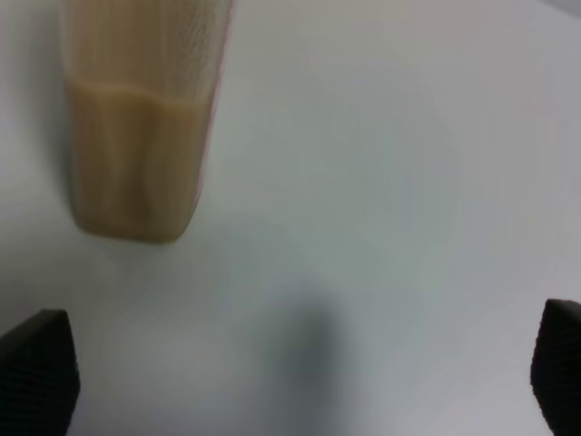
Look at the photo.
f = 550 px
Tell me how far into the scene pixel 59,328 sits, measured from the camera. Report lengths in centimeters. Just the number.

11.1

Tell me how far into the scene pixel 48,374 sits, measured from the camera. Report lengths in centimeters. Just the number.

10.6

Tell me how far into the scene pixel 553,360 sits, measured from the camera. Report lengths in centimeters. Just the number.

11.5

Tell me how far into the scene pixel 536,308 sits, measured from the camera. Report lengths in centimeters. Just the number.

23.7

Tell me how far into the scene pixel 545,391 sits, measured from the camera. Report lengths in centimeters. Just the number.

11.8

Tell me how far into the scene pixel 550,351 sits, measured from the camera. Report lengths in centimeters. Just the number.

11.6

